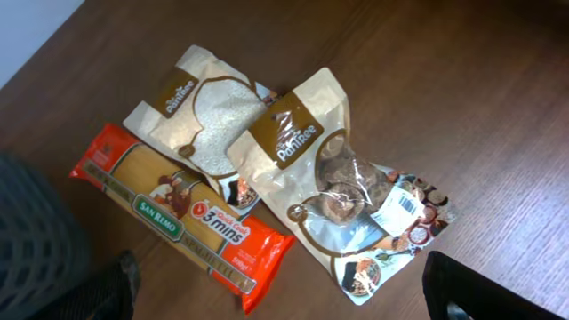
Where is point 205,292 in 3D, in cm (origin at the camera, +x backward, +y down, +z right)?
(-34.9, 16.2, -9.3)

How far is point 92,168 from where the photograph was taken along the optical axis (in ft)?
1.245

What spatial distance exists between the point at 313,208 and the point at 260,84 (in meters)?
0.187

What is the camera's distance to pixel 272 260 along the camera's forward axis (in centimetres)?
31.8

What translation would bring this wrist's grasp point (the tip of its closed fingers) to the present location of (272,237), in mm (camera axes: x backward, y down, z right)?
(-229, 53, -10)

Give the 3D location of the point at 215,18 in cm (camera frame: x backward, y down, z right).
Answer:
(-44.1, -21.7, -10.2)

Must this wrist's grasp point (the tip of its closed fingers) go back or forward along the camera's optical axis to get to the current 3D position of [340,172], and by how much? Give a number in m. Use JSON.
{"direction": "forward", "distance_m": 0.218}

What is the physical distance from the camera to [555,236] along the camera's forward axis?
29.8 cm

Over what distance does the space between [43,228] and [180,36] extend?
32.0 cm

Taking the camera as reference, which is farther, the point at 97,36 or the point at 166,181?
the point at 97,36

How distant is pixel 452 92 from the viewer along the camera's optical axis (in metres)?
0.351

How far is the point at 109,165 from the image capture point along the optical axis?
0.375 meters

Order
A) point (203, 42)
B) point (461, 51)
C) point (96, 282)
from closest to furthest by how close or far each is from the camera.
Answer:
point (96, 282) → point (461, 51) → point (203, 42)

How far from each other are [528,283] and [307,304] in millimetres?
230

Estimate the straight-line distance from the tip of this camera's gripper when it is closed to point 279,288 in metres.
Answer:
0.266

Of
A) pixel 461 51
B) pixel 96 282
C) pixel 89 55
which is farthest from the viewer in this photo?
pixel 89 55

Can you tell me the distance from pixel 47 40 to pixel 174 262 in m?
0.453

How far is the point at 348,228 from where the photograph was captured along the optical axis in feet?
1.067

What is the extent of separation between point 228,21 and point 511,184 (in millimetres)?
426

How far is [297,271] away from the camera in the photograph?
1.102 feet

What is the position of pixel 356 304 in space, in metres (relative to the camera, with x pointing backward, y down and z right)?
(-0.317, 0.160, 0.083)

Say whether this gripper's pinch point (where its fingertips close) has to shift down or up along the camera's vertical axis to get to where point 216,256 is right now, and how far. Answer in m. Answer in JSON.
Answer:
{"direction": "down", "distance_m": 0.074}

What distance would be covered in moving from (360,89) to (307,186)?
0.150m

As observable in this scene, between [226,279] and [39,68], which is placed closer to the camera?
[226,279]

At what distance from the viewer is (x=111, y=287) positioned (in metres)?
0.080

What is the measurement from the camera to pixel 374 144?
353mm

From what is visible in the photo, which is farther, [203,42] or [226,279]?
[203,42]
